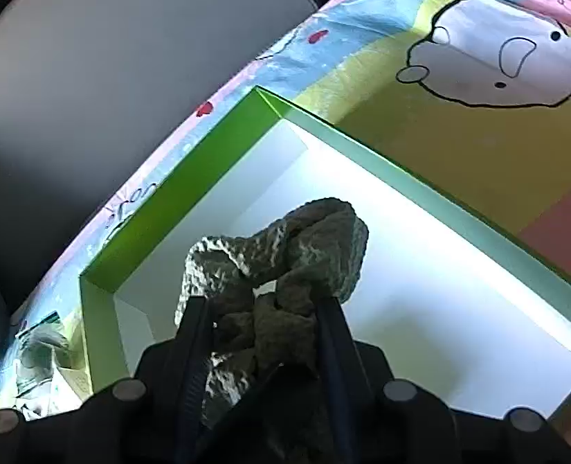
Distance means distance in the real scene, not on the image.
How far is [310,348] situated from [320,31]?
42.5cm

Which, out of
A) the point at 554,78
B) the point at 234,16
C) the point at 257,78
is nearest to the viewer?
the point at 554,78

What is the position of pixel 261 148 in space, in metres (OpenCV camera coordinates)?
(-0.018, -0.063, 0.316)

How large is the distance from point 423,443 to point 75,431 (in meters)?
0.062

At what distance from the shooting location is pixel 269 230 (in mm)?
127

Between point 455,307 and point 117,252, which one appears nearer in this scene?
point 455,307

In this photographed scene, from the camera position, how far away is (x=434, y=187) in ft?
0.513

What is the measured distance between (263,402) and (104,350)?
19.7 cm

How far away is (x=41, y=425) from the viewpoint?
0.070 m

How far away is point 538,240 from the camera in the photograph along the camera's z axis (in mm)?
195

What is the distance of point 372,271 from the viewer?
0.790ft

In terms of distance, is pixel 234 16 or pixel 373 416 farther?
pixel 234 16

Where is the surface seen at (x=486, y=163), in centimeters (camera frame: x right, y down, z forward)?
(12.5, -4.0, 23.9)

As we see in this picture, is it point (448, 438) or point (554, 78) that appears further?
point (554, 78)

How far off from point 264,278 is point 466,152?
0.615 feet

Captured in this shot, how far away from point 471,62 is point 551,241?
0.575 feet

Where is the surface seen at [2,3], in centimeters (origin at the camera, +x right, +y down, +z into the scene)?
(-41.4, -32.8, 45.2)

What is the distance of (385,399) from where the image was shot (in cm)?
7.9

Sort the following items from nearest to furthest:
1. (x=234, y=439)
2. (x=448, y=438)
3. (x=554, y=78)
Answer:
1. (x=448, y=438)
2. (x=234, y=439)
3. (x=554, y=78)

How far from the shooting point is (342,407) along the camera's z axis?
0.266 feet

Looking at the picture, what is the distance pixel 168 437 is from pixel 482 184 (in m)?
0.224

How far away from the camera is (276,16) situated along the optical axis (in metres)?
0.553

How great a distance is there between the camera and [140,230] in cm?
30.6
